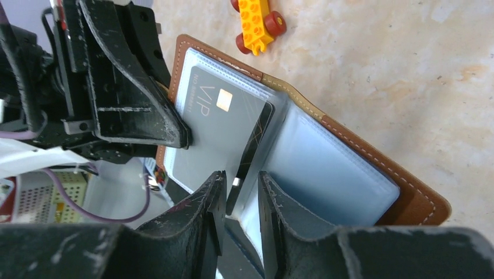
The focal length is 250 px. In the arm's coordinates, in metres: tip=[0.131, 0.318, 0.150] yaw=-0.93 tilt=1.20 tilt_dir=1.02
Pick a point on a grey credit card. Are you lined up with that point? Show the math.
Grey credit card: pixel (225, 113)
Where the gripper would land if lowered vertically: (240, 175)
Error right in the picture ≈ 0.003 m
Error up in the picture ≈ 0.034 m
Picture right, in the arm's axes = (cos(yaw), sin(yaw)) = (cos(-0.93), sin(-0.93)) = (0.598, -0.802)
Picture up, in the arm's axes = (-sin(yaw), cos(yaw)) = (0.802, 0.598)
Move = error right × picture right + error up × picture up = 0.003 × (0.598, -0.802) + 0.034 × (0.802, 0.598) = (0.029, 0.018) m
Goal = tip + move = (0.131, 0.318) + (0.029, 0.018) = (0.160, 0.336) m
Length of the move = √(0.029² + 0.018²) = 0.034 m
Lined up (within 0.02 m)? 0.034 ≥ 0.02, so no
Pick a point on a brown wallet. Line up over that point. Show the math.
Brown wallet: pixel (420, 207)
Where the gripper would land if lowered vertically: (240, 175)
Error right in the picture ≈ 0.087 m
Error up in the picture ≈ -0.014 m
Picture right, in the arm's axes = (cos(yaw), sin(yaw)) = (cos(-0.93), sin(-0.93)) = (0.598, -0.802)
Picture up, in the arm's axes = (-sin(yaw), cos(yaw)) = (0.802, 0.598)
Move = error right × picture right + error up × picture up = 0.087 × (0.598, -0.802) + (-0.014) × (0.802, 0.598) = (0.041, -0.078) m
Goal = tip + move = (0.131, 0.318) + (0.041, -0.078) = (0.172, 0.240) m
Length of the move = √(0.041² + (-0.078)²) = 0.088 m
Lined up to begin with (within 0.02 m)? 0.088 ≥ 0.02, so no
